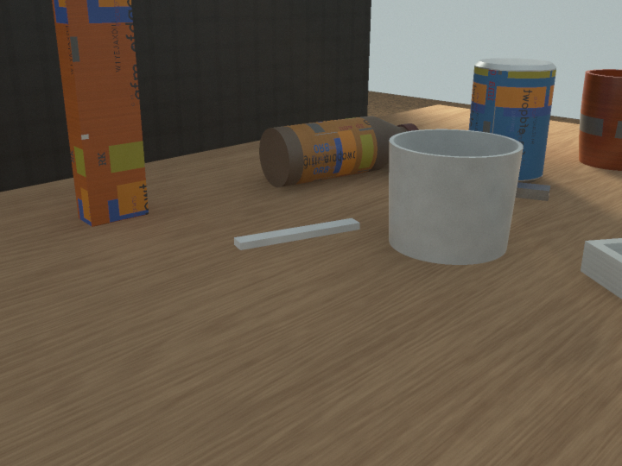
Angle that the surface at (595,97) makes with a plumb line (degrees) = 1 degree
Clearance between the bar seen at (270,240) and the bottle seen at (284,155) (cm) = 9.8 cm
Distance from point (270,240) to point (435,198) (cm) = 12.2 cm
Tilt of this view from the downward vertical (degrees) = 70 degrees
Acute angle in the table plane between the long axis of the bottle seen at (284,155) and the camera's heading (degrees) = 56 degrees
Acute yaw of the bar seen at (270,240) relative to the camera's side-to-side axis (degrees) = 27 degrees
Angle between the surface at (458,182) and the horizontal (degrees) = 88 degrees
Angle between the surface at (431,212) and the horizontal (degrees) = 88 degrees
